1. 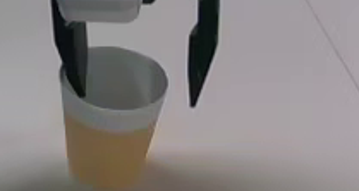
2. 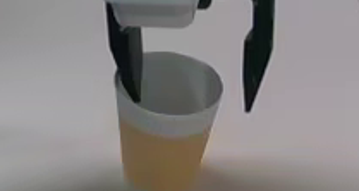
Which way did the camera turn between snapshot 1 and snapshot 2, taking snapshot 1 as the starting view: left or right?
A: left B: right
A
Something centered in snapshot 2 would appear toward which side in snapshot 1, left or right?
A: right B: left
B
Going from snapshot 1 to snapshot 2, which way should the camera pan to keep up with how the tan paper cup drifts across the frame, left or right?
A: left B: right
B
